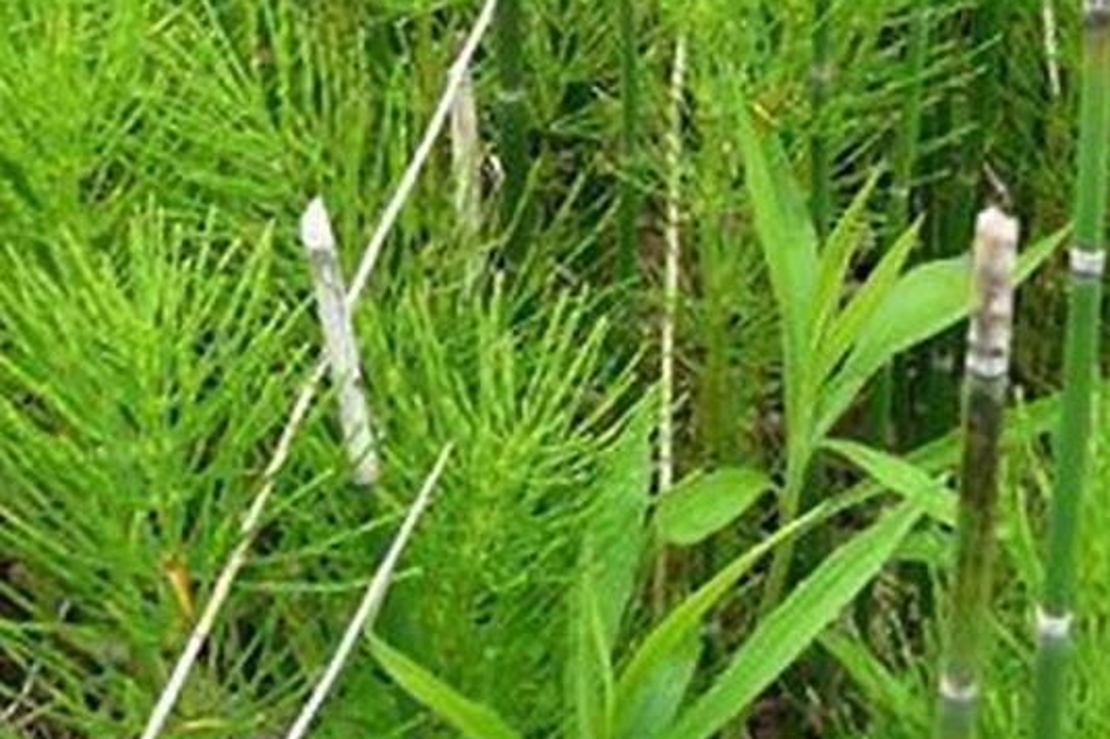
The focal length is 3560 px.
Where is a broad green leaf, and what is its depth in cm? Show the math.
Pixel: (785, 263)
Edge pixels: (744, 110), (806, 429)
Span in pixels = √((806 - 744)² + (429 - 110)²) = 325 px
Actual span ≈ 11.9 cm
Distance = focal length · actual span / span in pixels = 3560 · 11.9 / 325 = 130.4 cm
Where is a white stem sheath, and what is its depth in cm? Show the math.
Pixel: (340, 342)
Edge pixels: (313, 201), (369, 487)
Span in pixels = √((369 - 313)² + (487 - 201)²) = 291 px
Actual span ≈ 9.0 cm
Distance = focal length · actual span / span in pixels = 3560 · 9.0 / 291 = 110.1 cm
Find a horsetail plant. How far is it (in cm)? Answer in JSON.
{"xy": [920, 7], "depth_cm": 140.3}
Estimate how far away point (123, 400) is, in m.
1.14
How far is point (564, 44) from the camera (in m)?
1.54
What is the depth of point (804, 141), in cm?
142.3
